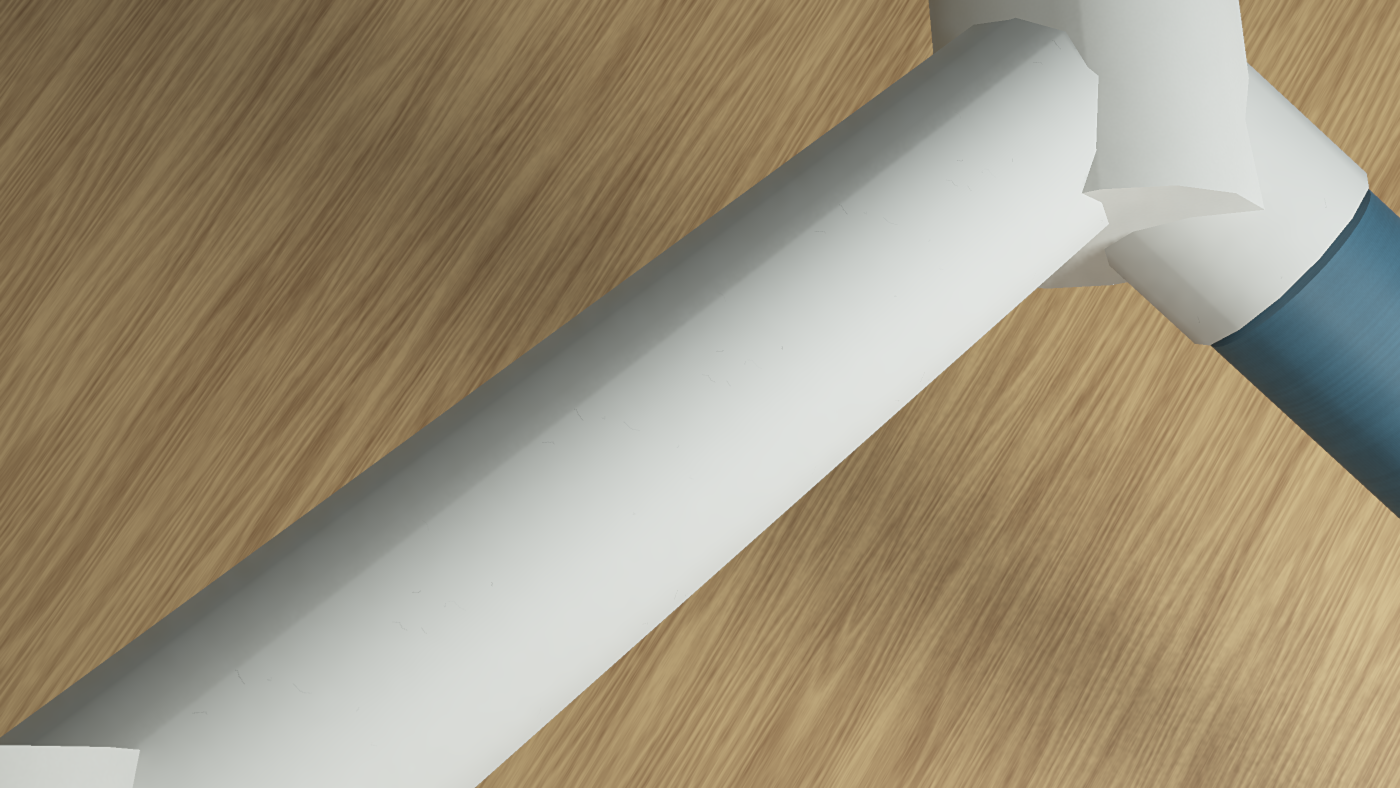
### I'm trying to figure out if pixel [281, 384] or pixel [541, 375] is closer to the camera. Which?
pixel [541, 375]

### How far back from the lens is pixel [952, 241] in millimetres?
421 millimetres

### Tell me the distance from the camera to pixel [280, 742]. I need it in millimetres.
319 millimetres

### Say the depth of pixel [1072, 77]. I need it in millimetres.
453 millimetres

### In this picture, how far from the camera is pixel [514, 741] in millimetres?
358 millimetres

